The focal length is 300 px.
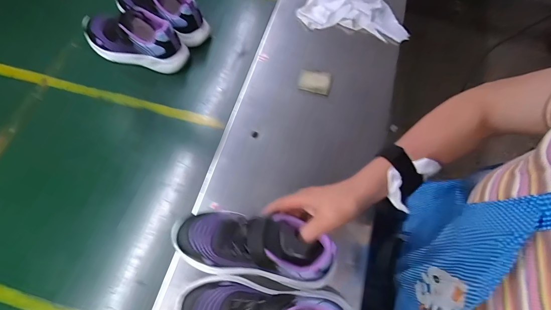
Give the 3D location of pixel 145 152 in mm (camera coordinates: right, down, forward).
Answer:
(-231, -4, 529)

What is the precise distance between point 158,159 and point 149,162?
0.015 m

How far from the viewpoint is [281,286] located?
39.9cm

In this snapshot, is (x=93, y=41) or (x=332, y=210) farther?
(x=93, y=41)

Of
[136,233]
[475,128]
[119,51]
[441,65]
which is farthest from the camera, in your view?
[441,65]

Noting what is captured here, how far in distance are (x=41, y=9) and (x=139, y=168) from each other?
0.593m

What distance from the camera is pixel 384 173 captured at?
35.6 centimetres

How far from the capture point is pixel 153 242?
0.461 meters

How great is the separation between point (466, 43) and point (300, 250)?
1.578 meters

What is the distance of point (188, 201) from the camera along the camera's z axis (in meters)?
0.492

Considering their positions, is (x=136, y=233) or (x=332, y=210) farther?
(x=136, y=233)

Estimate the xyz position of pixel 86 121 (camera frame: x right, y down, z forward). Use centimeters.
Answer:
(-35.1, -6.2, 55.1)

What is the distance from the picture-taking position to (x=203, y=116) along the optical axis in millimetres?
555

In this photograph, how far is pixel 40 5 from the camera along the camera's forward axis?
764 mm

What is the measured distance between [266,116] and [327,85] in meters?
0.131

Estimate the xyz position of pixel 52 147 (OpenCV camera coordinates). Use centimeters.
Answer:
(-40.0, -1.3, 53.4)

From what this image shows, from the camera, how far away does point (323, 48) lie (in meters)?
0.609

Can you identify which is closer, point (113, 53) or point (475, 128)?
point (475, 128)

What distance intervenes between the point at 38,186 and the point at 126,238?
0.637 feet

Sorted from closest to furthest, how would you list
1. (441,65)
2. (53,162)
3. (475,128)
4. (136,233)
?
(475,128), (136,233), (53,162), (441,65)

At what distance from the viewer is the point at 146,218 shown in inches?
18.89

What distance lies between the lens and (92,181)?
51.6 cm

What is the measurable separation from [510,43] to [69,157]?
1.898m
